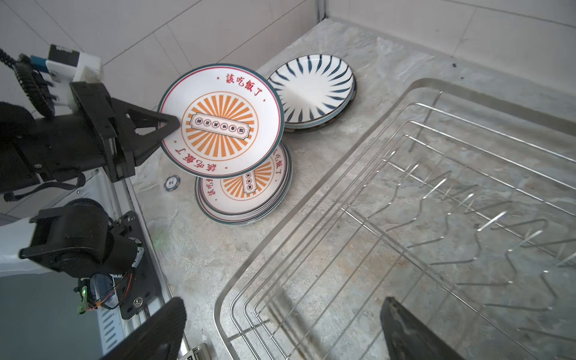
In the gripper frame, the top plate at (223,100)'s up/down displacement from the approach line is 0.064 metres up.
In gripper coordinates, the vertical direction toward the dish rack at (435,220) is down.
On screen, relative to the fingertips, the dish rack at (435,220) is higher.
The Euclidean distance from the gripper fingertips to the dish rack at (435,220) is 0.313 metres.
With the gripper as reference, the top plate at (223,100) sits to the left.
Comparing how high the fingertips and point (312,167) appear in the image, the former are lower.
